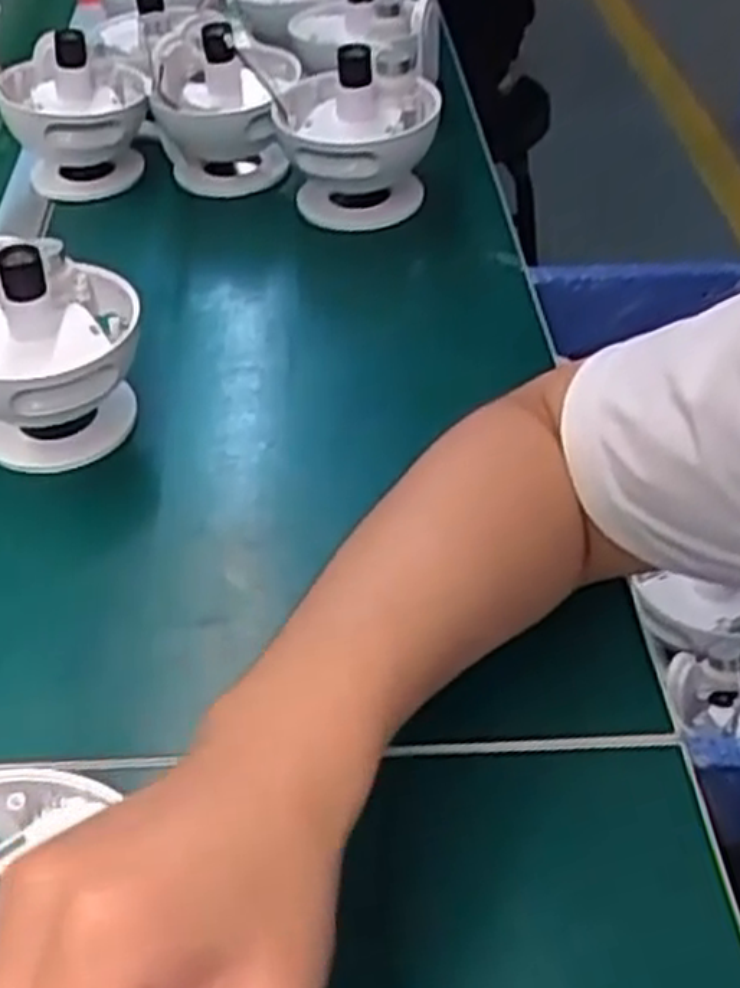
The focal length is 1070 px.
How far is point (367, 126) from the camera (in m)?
0.74
